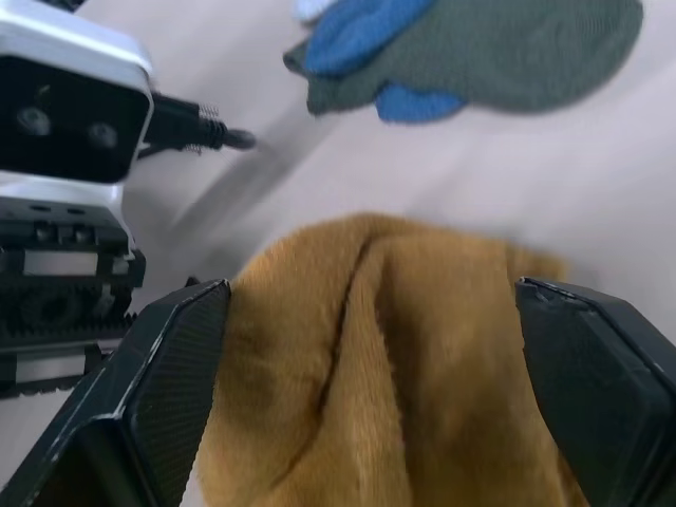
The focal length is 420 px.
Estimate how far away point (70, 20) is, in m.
0.12
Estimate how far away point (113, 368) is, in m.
0.06
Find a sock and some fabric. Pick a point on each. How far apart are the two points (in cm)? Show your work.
Sock: pixel (399, 105), depth ≈ 19.2 cm
Fabric: pixel (372, 388), depth ≈ 9.3 cm
Offset in the image plane ≈ 10.1 cm
Depth offset = 19.2 - 9.3 = 9.9 cm
Distance = sqrt(offset in the image plane^2 + depth offset^2) = sqrt(10.1^2 + 9.9^2) = 14.1 cm
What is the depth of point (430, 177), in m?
0.18
